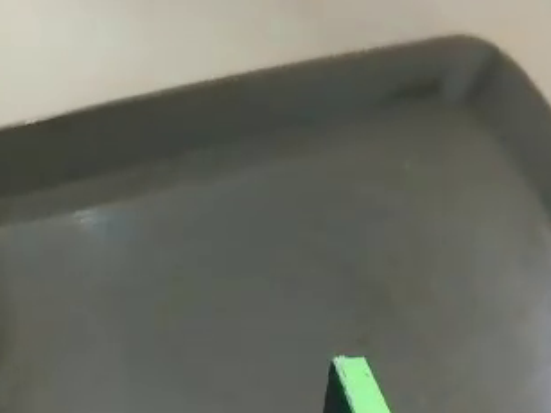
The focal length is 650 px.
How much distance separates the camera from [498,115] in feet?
1.021

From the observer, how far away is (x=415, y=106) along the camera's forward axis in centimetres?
31.7

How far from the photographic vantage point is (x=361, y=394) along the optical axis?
11.3 cm

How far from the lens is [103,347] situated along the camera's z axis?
0.770 feet

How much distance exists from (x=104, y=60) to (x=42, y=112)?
0.046 meters

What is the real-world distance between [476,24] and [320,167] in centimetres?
15.5

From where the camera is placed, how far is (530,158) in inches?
11.78

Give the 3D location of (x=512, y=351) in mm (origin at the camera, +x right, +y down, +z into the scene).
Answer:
(97, 59, 249)

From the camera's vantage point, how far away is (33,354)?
0.753ft

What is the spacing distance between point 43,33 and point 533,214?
0.890 feet

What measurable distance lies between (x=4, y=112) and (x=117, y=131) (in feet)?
0.235

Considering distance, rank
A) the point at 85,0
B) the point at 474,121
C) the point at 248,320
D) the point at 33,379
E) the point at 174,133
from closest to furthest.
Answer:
the point at 33,379, the point at 248,320, the point at 174,133, the point at 474,121, the point at 85,0

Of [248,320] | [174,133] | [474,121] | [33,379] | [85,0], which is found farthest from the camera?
[85,0]

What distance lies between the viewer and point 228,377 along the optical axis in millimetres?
234

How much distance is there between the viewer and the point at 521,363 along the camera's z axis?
0.806 feet

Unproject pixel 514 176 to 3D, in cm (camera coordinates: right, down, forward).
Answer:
(11.5, -1.3, 29.9)

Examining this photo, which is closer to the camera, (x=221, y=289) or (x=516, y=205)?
(x=221, y=289)

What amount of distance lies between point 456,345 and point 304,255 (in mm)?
72

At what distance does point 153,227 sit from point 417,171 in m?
0.122

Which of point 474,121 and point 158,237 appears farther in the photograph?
point 474,121

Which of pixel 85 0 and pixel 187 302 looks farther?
pixel 85 0

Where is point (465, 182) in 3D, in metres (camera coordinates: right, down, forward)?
(0.089, -0.011, 0.295)

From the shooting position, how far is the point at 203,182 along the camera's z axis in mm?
281
